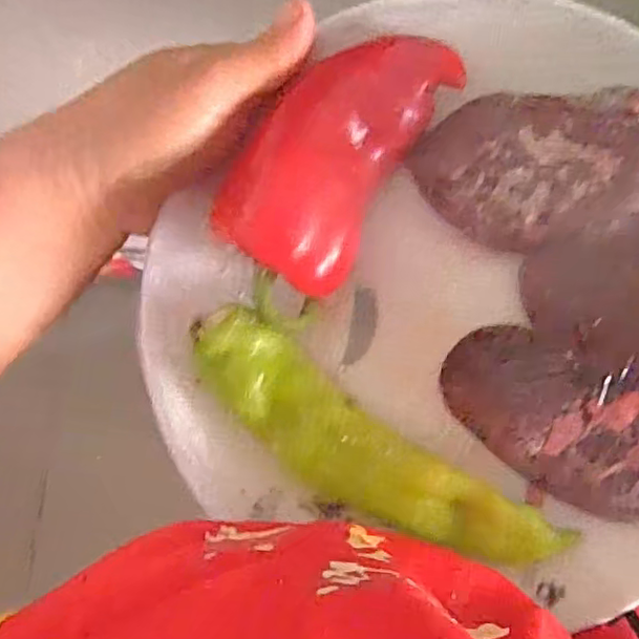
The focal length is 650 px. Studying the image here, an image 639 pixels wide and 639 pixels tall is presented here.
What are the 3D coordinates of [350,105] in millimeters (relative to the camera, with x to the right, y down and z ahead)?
(14, -82, 258)

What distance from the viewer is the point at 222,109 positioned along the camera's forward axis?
265mm

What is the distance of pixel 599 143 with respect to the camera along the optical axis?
0.821 ft

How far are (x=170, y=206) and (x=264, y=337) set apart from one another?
0.219 feet

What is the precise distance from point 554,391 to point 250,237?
0.438ft

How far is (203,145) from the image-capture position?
0.269 meters

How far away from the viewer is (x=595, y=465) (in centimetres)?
24.7

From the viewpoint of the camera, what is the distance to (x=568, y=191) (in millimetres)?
254

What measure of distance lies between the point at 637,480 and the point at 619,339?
0.058m

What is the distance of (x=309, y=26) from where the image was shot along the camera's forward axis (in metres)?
0.267

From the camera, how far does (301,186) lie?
0.255 meters

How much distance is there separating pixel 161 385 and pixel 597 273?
18.7 centimetres

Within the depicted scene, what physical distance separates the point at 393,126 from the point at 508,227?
2.43 inches

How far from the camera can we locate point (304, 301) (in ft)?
0.939

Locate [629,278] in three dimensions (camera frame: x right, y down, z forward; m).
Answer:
(0.126, -0.017, 0.246)

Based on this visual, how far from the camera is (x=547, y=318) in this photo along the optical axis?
26.3 cm

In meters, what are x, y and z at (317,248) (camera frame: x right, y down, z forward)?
(0.001, -0.027, 0.257)

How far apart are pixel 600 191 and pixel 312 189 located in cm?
11.5
